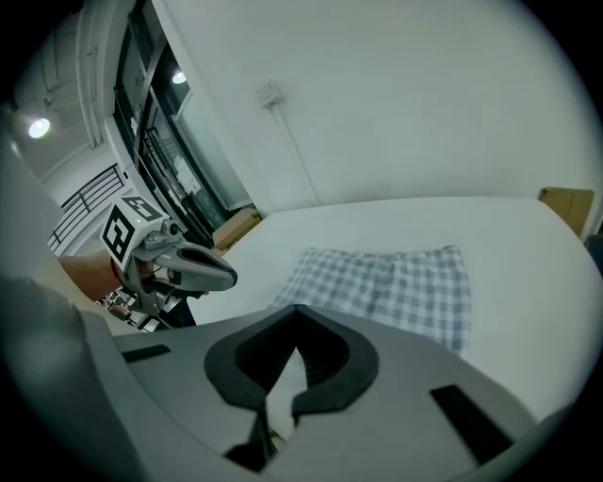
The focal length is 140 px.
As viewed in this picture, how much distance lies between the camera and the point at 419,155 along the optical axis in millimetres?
348

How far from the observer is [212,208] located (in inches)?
66.21

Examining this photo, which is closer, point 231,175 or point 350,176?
point 350,176

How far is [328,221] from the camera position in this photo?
458 mm

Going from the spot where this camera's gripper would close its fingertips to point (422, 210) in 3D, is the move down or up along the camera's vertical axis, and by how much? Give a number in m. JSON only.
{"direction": "up", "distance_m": 0.124}

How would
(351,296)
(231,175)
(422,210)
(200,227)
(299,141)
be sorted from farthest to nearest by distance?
(200,227) > (231,175) > (299,141) > (422,210) > (351,296)

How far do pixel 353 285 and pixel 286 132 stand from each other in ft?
1.94

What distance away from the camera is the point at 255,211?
2.614 feet

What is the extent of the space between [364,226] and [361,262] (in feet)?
0.48

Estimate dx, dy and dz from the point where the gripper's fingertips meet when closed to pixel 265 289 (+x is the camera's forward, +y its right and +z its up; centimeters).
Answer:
(22.3, -7.3, -7.4)

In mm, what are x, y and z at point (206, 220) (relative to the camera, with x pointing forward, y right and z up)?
(2041, -1458, 266)

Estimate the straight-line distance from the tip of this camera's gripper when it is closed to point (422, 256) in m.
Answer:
0.22

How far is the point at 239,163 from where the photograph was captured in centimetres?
66.3

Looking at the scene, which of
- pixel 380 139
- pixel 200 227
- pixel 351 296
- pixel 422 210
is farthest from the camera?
pixel 200 227

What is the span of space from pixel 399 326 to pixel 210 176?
5.959 ft

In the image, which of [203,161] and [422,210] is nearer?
[422,210]

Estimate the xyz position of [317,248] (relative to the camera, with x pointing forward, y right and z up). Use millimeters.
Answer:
(366, 51, -28)

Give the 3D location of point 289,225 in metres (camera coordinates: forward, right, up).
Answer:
(0.568, -0.034, 0.048)

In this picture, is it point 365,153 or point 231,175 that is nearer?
point 365,153

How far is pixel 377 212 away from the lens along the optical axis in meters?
0.39

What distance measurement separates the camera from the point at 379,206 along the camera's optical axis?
403mm

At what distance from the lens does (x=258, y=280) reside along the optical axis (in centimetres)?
37.1

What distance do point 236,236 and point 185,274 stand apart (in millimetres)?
644

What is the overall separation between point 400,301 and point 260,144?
725mm

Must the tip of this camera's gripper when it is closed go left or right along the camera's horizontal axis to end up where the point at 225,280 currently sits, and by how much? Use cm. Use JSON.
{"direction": "left", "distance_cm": 8.3}

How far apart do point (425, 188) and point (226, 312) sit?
2.448 ft

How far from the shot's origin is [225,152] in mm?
642
